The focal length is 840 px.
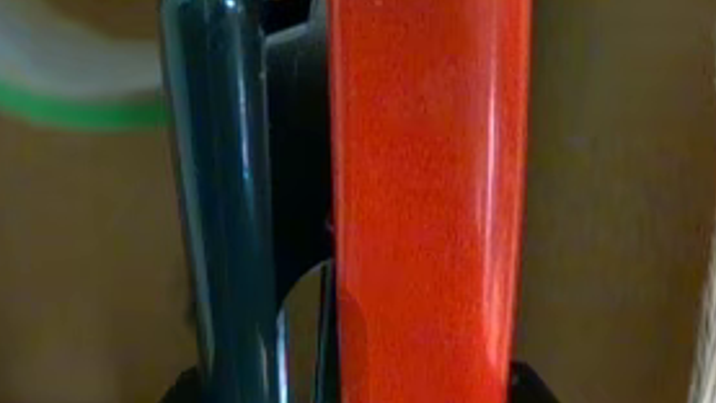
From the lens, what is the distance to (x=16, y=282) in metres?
0.19

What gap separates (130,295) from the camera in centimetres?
19.5

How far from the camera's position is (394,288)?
70 mm

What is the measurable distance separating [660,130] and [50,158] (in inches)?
5.07

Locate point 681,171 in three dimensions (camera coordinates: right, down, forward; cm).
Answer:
(4.3, -0.4, 11.2)

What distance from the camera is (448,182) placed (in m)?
0.07

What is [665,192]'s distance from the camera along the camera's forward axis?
118mm

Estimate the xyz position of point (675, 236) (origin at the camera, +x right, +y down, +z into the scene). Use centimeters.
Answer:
(4.4, 0.5, 11.7)

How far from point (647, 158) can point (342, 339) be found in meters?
0.07

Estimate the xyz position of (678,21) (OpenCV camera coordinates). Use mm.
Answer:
(41, -23, 105)

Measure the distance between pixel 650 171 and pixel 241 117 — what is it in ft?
0.25

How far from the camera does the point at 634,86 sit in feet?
0.40

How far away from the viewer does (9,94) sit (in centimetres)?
13.5

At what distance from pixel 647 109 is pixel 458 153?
65mm

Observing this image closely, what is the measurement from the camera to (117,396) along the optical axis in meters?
0.20

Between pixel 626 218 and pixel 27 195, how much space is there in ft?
0.42

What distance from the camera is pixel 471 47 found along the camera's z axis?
0.200 feet
